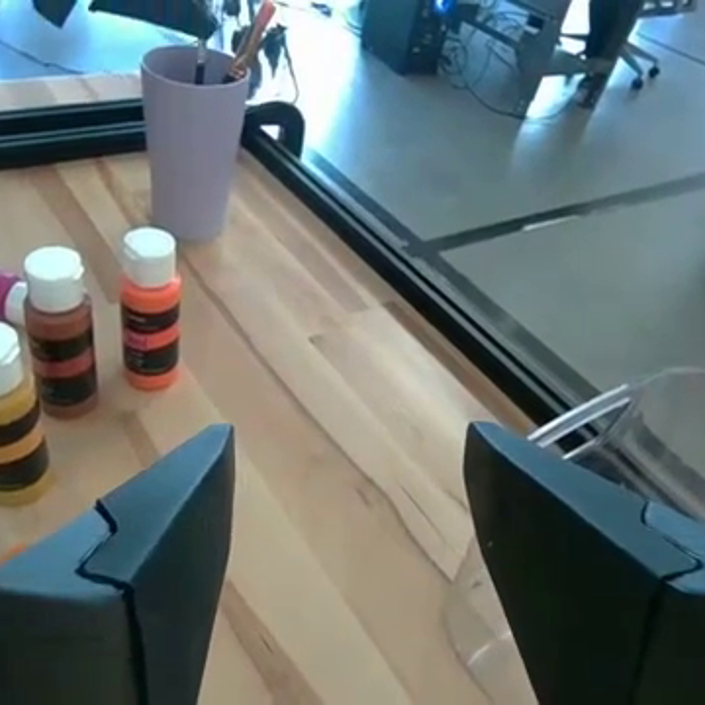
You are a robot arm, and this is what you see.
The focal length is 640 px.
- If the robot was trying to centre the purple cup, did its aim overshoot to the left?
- No.
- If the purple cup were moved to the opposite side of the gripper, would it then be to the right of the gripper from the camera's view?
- Yes.
